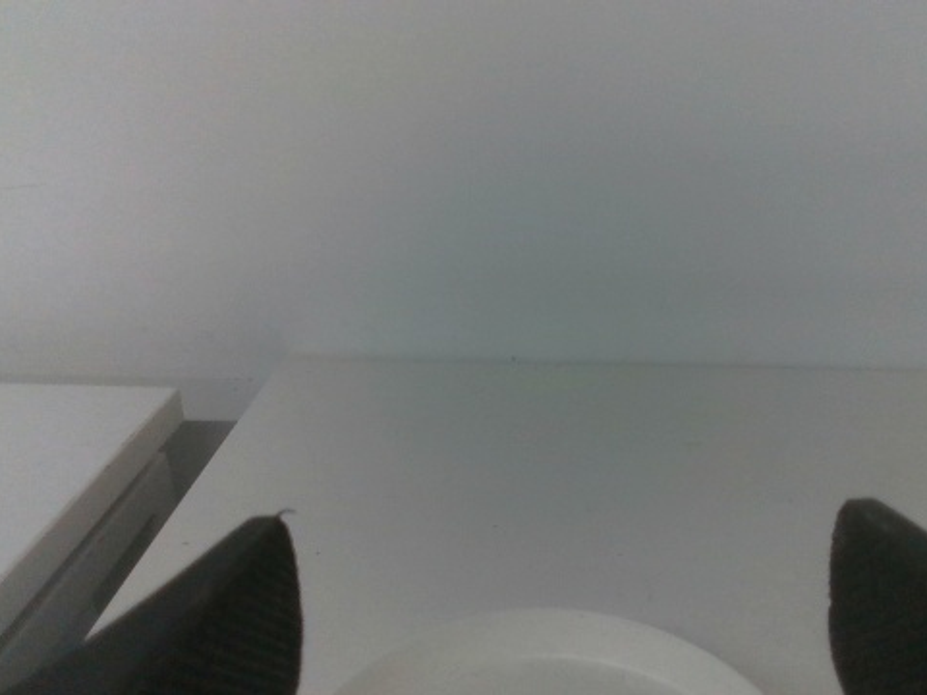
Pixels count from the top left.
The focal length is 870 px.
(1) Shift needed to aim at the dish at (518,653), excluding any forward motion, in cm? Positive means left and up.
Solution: (1.1, -18.2)
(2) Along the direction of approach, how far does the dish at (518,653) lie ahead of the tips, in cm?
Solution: 20.0
